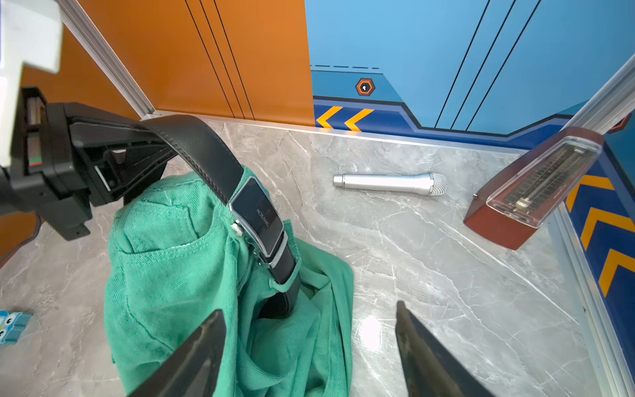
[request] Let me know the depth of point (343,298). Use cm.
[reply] 35.8
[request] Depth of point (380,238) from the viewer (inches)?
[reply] 17.7
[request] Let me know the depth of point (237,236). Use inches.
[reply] 7.7
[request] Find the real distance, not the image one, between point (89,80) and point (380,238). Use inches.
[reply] 34.5
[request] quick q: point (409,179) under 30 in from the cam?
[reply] yes
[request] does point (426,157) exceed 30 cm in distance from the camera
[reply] yes
